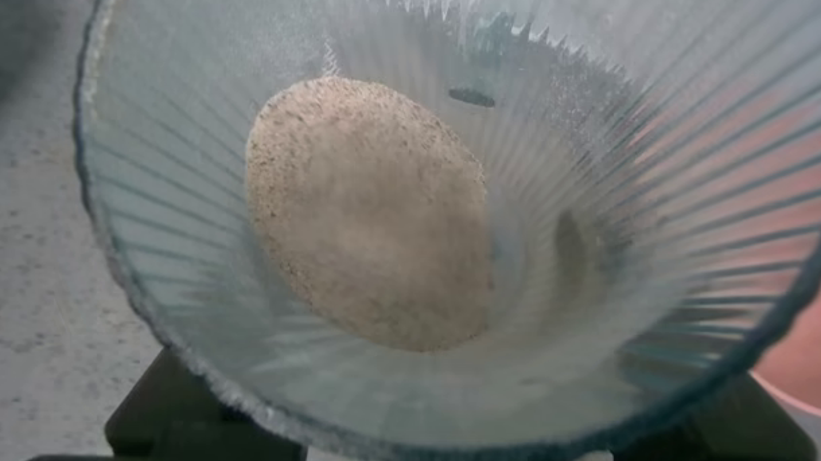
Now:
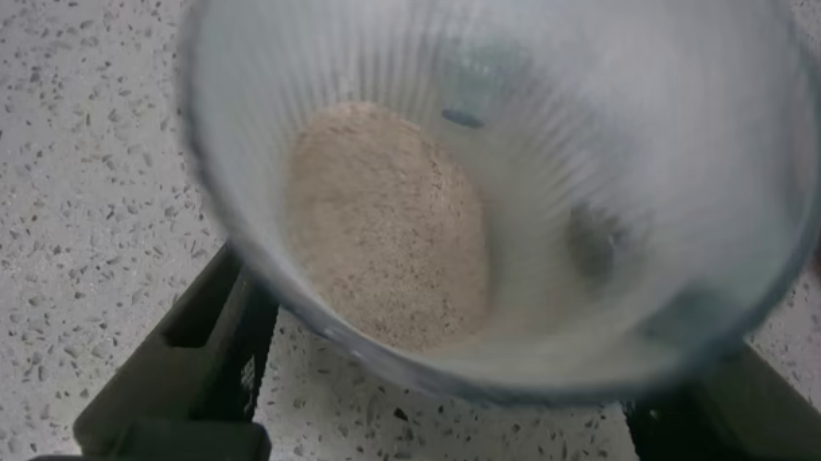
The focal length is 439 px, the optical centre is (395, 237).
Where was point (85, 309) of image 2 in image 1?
[125, 351]
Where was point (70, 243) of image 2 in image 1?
[115, 306]
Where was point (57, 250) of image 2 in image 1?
[106, 311]
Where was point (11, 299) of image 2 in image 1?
[76, 344]
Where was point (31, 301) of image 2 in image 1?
[89, 346]
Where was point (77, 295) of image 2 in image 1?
[119, 341]
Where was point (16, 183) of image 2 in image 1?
[79, 266]
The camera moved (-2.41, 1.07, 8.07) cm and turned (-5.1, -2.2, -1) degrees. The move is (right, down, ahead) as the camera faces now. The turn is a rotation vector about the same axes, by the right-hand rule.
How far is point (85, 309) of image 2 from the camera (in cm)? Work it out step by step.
Match in image 1: (125, 351)
Lens distortion: small
Corrected for the turn = (125, 351) rotated by (5.1, 2.2, 1) degrees = (151, 304)
Disparity in x = 151 - 85 = 66 px
Pixels from centre = 151 - 395 = -244 px
Depth = (focal length * move right - pixels from centre * move ahead) / disparity = (439 * (-2.41) - (-244) * 8.07) / 66 = (-1057.99 - (-1969.08)) / 66 = 911.09 / 66 = 13.8 cm
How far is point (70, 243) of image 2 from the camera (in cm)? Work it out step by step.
Match in image 1: (115, 306)
Lens distortion: small
Corrected for the turn = (115, 306) rotated by (5.1, 2.2, 1) degrees = (140, 261)
Disparity in x = 140 - 70 = 70 px
Pixels from centre = 140 - 395 = -255 px
Depth = (focal length * move right - pixels from centre * move ahead) / disparity = (439 * (-2.41) - (-255) * 8.07) / 70 = (-1057.99 - (-2057.85)) / 70 = 999.86 / 70 = 14.3 cm
